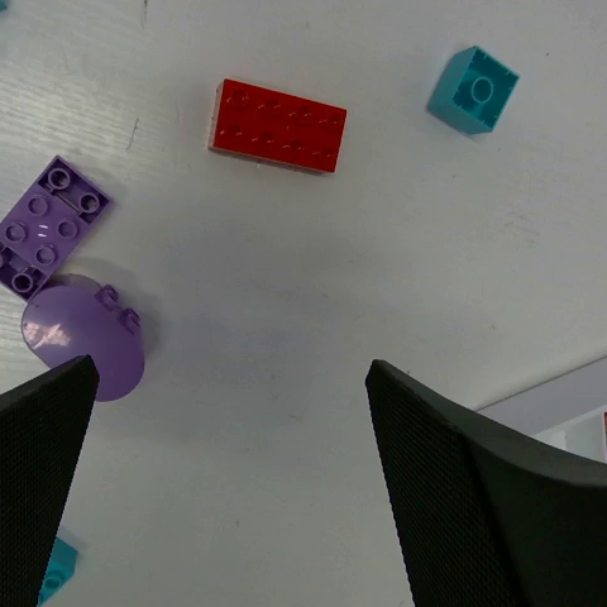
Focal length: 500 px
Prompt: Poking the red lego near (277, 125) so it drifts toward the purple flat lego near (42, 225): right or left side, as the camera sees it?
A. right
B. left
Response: A

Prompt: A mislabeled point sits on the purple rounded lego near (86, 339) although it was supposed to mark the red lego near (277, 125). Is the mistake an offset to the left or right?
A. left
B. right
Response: A

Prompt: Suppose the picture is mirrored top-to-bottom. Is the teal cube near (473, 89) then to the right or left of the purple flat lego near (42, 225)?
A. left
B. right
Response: B

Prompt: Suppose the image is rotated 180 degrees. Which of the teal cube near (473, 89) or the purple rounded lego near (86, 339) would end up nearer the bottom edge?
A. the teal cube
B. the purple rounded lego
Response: A

